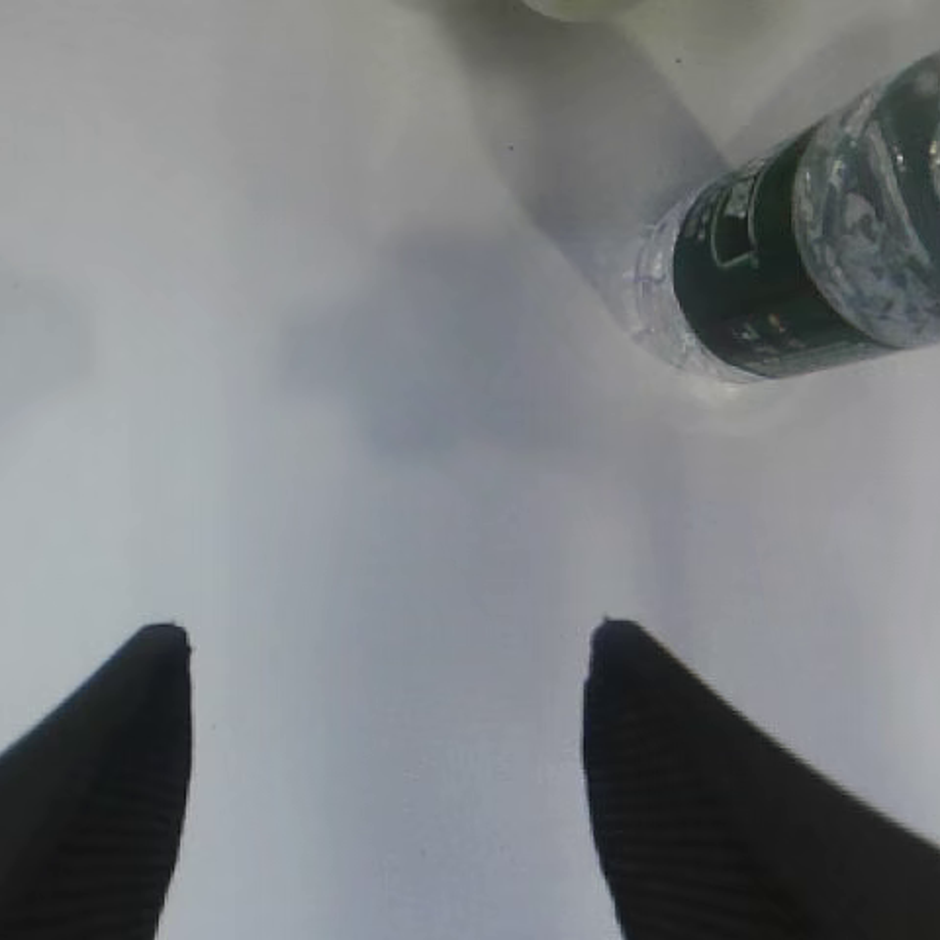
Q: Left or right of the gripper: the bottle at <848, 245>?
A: right
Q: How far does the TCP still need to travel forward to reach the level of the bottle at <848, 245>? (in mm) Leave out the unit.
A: 91
